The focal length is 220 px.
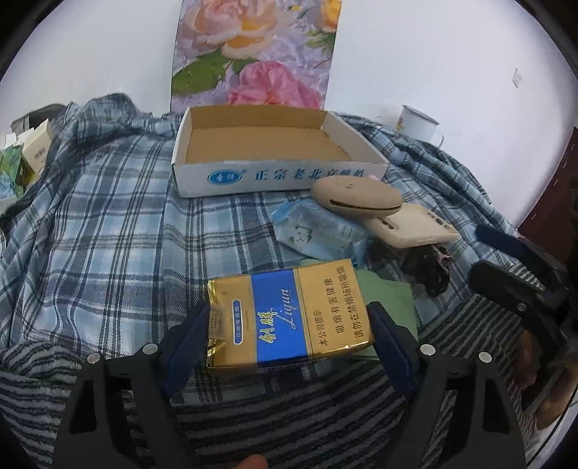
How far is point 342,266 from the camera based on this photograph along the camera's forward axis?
0.124m

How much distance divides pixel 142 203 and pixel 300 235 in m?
0.160

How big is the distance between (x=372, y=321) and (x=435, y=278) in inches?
3.81

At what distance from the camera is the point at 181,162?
0.654 ft

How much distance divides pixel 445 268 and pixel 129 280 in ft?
0.834

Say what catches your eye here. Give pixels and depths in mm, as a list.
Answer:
- cardboard box (275,180): 211 mm
- blue tissue pack (314,235): 168 mm
- plaid shirt (108,224): 162 mm

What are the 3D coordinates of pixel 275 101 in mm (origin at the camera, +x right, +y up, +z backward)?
(-26, 265, -352)

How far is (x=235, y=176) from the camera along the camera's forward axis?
193 mm

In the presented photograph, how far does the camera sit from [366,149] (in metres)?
0.273

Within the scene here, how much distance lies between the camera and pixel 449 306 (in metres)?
0.164

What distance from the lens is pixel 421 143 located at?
16.25 inches

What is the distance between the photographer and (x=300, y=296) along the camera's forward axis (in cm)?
11.7

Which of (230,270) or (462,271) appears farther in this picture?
(462,271)

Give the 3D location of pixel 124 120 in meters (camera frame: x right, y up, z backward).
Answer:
(-0.279, 0.208, -0.254)

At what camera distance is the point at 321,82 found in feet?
1.114

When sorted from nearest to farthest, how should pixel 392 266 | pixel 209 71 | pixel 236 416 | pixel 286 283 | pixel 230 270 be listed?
pixel 236 416, pixel 286 283, pixel 230 270, pixel 392 266, pixel 209 71

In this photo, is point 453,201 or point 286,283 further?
point 453,201

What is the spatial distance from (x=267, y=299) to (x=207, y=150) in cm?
22.6
